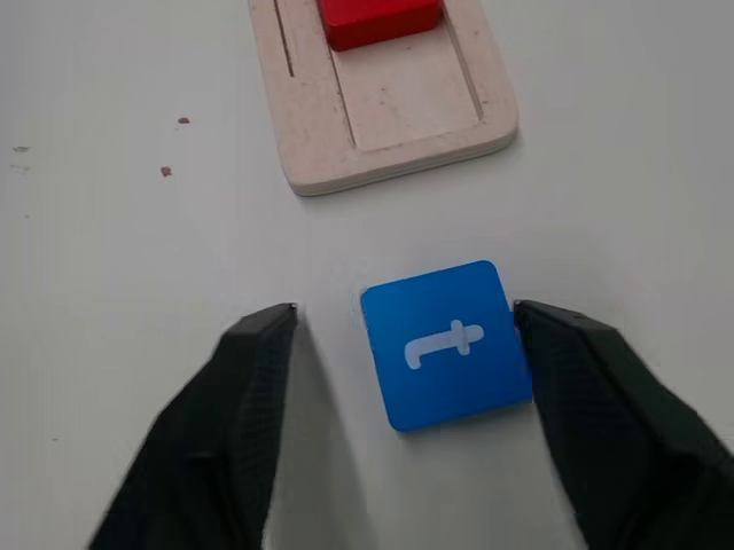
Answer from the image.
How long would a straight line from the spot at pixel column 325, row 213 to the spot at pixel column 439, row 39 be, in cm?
6
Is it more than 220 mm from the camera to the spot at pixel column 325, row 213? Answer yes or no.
No
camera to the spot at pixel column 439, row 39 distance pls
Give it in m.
0.13
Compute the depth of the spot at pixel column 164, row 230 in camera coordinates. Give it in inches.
5
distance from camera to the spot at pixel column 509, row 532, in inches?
4
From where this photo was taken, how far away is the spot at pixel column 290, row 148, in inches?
5
